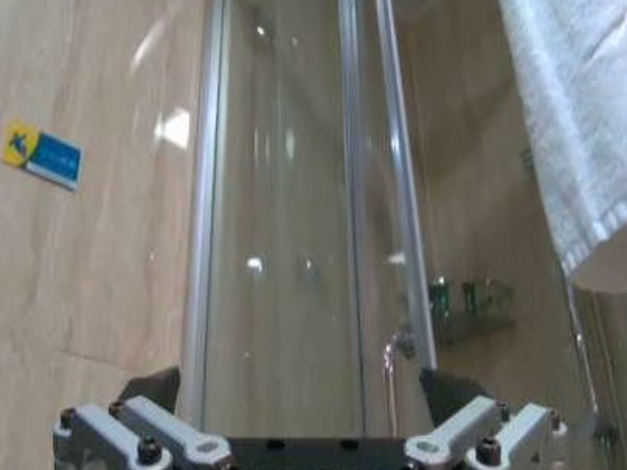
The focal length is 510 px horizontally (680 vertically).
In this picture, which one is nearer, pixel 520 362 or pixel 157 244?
pixel 157 244

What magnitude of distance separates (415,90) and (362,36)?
102.2 cm

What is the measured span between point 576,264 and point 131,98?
2.537ft

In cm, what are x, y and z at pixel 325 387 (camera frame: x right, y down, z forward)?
(1.4, 14.5, 65.3)

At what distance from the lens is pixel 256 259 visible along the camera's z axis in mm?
843

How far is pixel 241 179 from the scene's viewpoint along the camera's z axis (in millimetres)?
952

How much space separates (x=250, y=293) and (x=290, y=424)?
206 mm

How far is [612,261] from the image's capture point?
0.480m

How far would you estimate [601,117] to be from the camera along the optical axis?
0.481 meters

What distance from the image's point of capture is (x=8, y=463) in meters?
0.650

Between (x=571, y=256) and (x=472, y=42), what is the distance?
123.7 centimetres

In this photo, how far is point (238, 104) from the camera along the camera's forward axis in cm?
105.8

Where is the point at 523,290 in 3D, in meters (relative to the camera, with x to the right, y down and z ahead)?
(0.538, 0.107, 1.352)

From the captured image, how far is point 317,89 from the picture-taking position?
855 mm

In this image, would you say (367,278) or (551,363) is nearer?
(367,278)

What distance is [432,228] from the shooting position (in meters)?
1.584

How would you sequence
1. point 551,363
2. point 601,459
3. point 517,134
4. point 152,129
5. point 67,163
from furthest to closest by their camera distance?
point 517,134
point 551,363
point 601,459
point 152,129
point 67,163

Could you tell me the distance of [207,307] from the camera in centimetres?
88.9

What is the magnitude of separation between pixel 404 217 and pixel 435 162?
3.390 ft

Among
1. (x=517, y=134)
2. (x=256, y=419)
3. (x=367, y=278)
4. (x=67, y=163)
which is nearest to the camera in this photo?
(x=367, y=278)

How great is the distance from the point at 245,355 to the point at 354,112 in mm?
323

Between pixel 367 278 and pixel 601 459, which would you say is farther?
pixel 601 459

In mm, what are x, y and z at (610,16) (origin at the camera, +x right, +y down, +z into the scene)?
(280, -156, 497)
